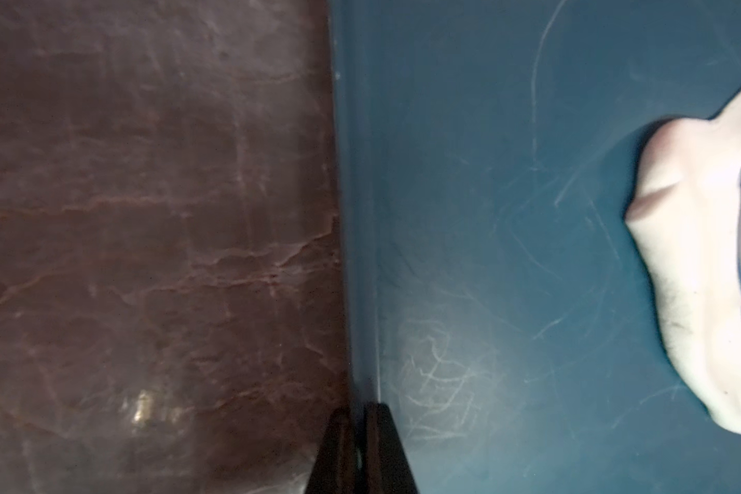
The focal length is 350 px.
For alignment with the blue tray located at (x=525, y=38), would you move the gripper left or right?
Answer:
right
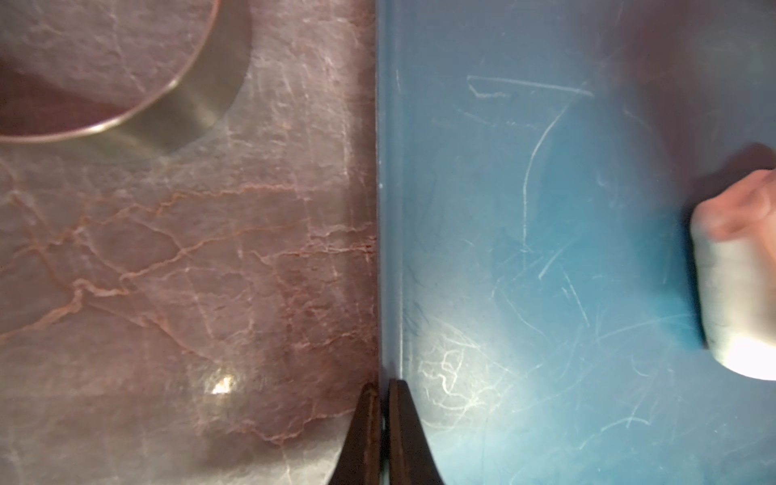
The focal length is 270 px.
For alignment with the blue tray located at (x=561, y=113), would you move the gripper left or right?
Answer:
right
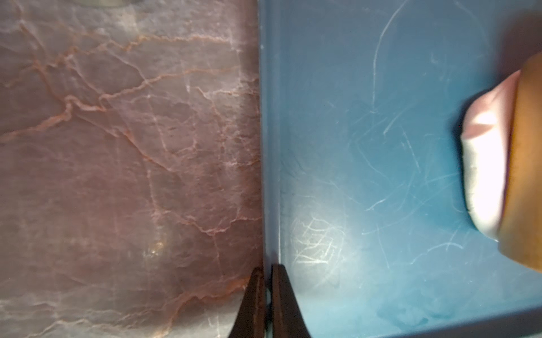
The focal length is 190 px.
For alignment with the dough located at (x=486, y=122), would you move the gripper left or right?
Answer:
right
